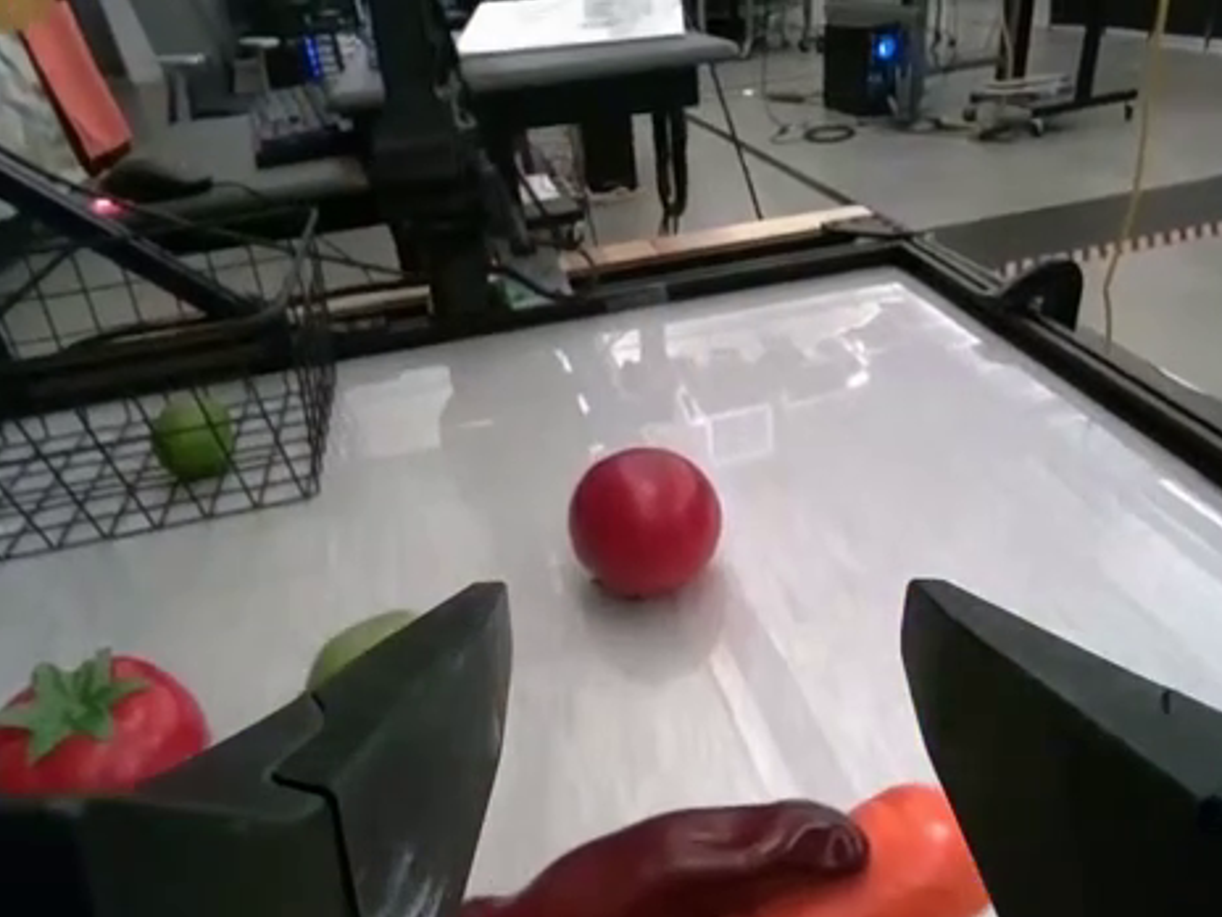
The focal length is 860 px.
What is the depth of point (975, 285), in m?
0.640
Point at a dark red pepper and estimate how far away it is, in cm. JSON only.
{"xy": [680, 870], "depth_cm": 23.0}
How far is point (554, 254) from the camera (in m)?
0.738
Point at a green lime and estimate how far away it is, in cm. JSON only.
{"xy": [177, 449], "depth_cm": 51.1}
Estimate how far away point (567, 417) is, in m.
0.564
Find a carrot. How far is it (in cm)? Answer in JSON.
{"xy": [915, 897], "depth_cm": 23.9}
